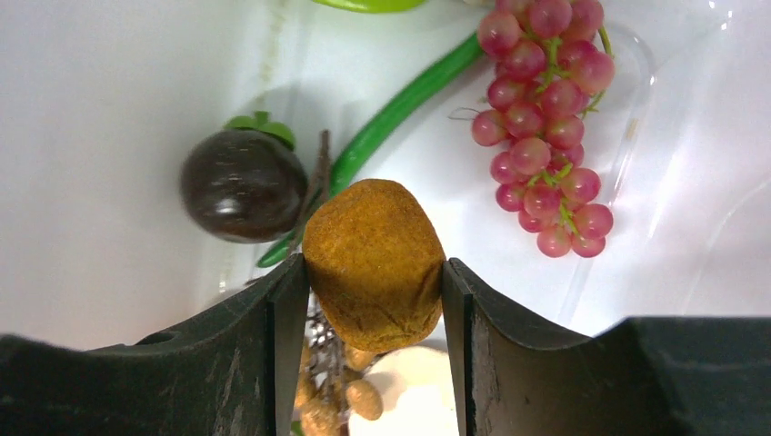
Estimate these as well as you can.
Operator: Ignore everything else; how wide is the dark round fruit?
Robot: 2.4 inches.
